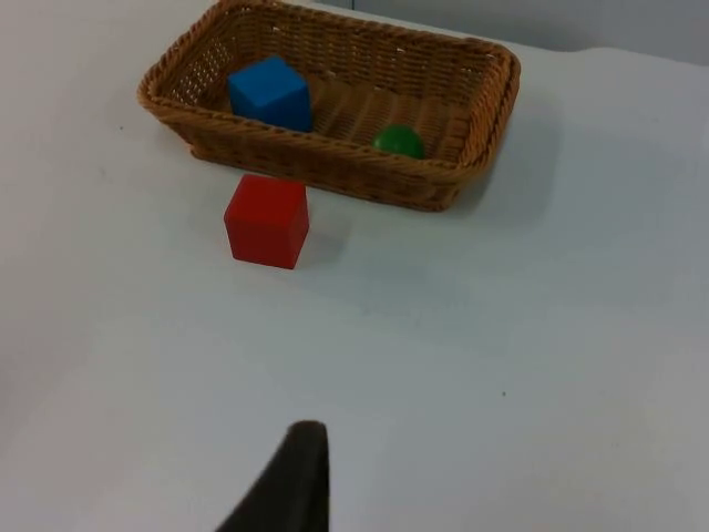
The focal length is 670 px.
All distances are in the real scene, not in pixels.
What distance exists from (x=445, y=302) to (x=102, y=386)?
0.810 feet

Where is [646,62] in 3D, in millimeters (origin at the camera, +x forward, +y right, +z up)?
(696, 299, 228)

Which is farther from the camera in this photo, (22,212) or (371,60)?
(371,60)

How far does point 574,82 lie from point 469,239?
0.246m

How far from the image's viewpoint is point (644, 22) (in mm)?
690

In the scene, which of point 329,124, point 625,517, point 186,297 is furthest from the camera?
point 329,124

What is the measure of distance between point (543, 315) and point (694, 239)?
151mm

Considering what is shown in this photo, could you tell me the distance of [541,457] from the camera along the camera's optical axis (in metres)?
0.425

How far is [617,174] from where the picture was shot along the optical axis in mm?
589

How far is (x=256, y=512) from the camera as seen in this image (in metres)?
0.086

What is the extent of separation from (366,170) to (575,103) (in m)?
0.255

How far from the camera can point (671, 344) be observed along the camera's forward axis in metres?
0.479

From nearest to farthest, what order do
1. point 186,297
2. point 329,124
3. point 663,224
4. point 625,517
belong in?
1. point 625,517
2. point 186,297
3. point 663,224
4. point 329,124

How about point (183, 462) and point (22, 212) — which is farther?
point (22, 212)

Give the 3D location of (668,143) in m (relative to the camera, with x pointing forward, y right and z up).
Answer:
(0.616, 0.285, 0.128)

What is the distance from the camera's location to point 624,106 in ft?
2.127

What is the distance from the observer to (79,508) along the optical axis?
1.323 ft

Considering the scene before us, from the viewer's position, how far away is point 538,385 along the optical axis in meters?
0.457

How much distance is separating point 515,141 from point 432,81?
0.095m

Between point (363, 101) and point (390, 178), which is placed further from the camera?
point (363, 101)

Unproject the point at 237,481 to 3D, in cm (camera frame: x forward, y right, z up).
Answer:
(41.4, -7.1, -12.0)

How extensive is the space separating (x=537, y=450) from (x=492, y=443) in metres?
0.028

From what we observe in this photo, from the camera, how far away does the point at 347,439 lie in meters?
0.432
